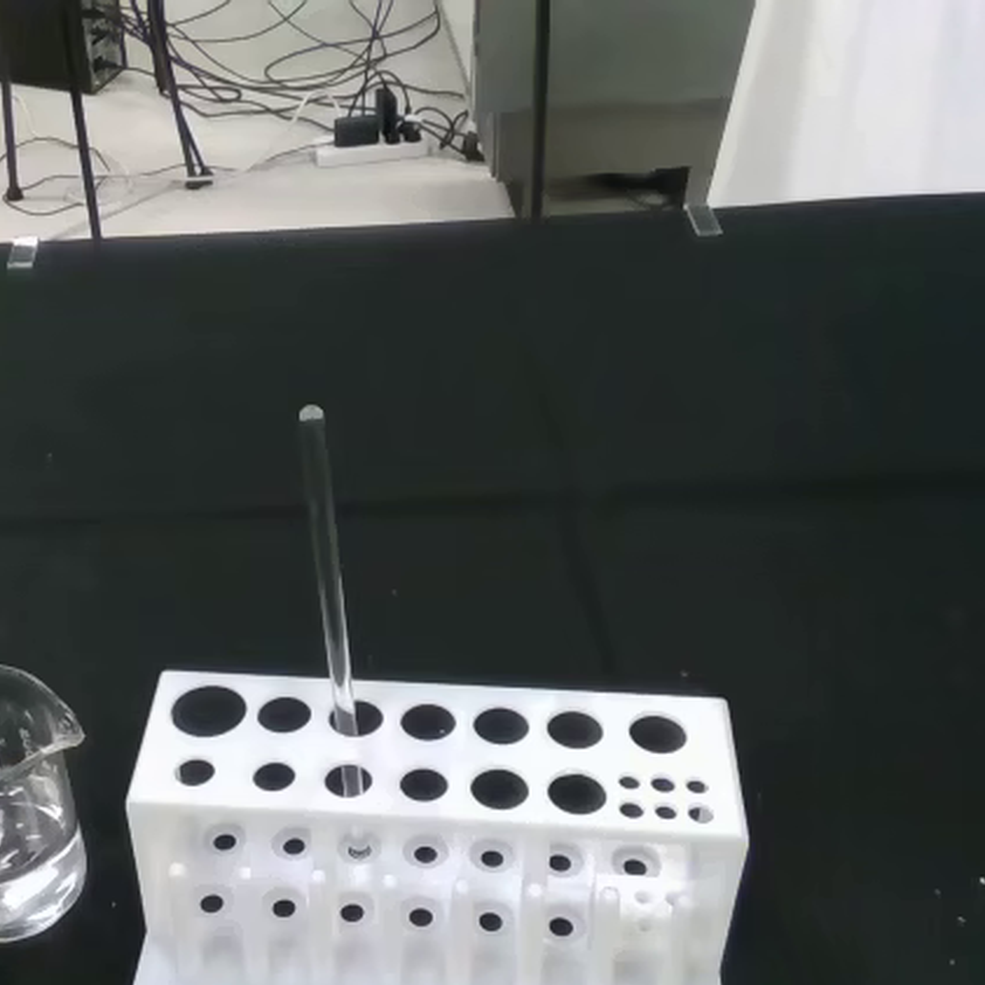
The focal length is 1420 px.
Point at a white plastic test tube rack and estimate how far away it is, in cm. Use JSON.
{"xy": [529, 871], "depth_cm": 53.2}
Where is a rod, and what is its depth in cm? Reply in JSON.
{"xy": [312, 419], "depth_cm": 43.7}
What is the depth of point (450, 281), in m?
0.99
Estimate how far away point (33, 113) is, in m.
2.94
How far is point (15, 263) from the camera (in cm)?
102.1
